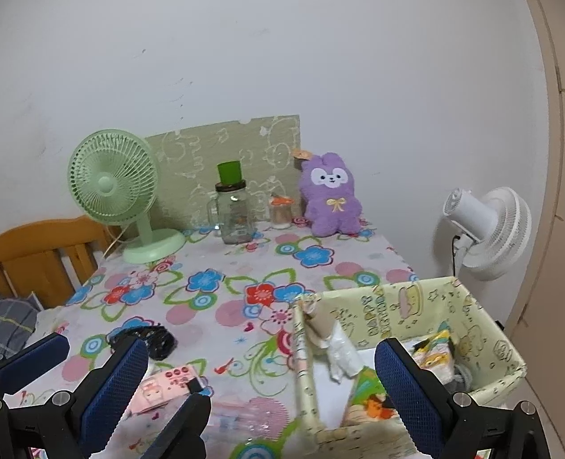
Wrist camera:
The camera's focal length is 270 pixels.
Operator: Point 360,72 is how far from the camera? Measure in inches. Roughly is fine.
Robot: 25 in
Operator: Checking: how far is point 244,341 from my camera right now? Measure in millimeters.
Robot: 340 mm
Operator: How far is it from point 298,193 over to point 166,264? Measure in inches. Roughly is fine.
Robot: 15 in
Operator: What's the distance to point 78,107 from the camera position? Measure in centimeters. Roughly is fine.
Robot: 58 cm
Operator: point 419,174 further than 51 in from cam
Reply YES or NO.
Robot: NO
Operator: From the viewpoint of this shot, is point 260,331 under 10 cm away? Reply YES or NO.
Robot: NO
